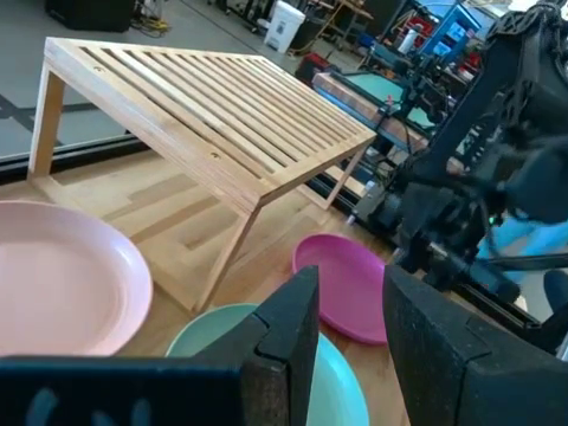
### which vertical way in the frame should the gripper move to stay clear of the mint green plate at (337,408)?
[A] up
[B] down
[A]

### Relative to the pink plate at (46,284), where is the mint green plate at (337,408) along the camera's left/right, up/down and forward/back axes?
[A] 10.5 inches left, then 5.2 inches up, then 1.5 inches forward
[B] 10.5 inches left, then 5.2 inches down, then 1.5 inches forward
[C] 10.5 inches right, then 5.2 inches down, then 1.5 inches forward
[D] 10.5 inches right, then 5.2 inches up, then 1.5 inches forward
[C]

